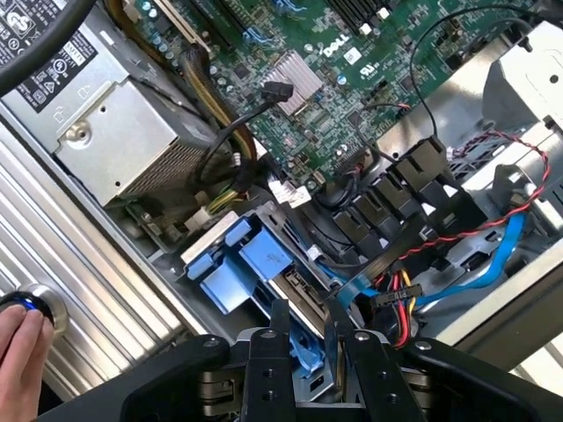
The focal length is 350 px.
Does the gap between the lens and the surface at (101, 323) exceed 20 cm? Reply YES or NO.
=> YES
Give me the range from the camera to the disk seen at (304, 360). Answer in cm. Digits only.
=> 23.2
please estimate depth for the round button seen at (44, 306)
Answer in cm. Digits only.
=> 37.4
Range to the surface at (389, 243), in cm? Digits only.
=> 18.6
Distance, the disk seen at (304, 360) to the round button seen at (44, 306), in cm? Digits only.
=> 30.9
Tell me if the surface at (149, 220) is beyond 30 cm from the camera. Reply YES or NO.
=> NO
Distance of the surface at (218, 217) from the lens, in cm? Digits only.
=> 28.7
